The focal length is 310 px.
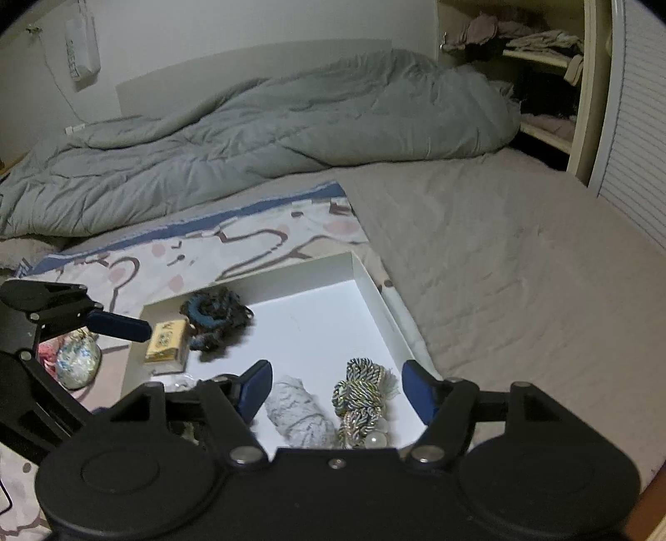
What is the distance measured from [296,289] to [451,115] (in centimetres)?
74.7

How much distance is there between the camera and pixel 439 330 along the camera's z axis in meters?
0.390

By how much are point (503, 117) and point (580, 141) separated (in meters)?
0.272

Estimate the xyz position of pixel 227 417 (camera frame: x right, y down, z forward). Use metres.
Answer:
(-0.029, 0.033, 0.071)

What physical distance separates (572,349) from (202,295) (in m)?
0.494

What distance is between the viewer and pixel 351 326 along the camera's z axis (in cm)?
38.1

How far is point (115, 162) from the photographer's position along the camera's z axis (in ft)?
2.389

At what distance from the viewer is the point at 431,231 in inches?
21.71

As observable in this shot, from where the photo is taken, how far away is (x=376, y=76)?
35.31 inches

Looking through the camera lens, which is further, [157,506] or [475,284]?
[475,284]

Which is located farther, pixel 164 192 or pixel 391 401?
pixel 164 192

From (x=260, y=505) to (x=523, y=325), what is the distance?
0.425 meters

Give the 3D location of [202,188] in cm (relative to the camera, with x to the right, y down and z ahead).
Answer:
(-35.4, -26.1, 71.5)

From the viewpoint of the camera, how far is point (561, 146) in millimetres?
677

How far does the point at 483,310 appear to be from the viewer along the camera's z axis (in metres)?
0.403

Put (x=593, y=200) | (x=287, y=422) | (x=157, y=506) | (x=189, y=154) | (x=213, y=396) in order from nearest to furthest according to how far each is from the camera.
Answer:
(x=157, y=506) → (x=213, y=396) → (x=287, y=422) → (x=593, y=200) → (x=189, y=154)

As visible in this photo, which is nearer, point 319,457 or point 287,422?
point 319,457

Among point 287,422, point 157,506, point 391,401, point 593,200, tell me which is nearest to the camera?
point 157,506

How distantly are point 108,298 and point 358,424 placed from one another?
1.641 ft

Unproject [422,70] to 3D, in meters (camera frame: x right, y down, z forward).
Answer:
(0.302, -0.805, 0.904)

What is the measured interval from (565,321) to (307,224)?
460 millimetres

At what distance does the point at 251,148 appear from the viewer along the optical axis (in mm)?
730

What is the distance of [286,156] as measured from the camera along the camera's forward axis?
29.35 inches
